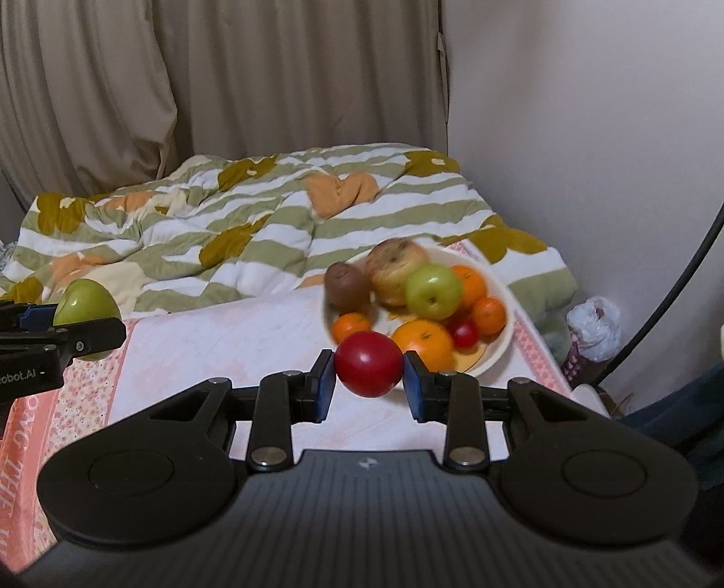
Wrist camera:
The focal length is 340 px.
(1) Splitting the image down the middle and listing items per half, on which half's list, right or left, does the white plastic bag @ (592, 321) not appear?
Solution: left
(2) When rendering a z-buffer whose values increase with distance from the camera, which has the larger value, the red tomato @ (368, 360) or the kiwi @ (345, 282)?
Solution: the kiwi
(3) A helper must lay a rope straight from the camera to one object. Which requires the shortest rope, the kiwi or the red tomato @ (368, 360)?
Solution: the red tomato
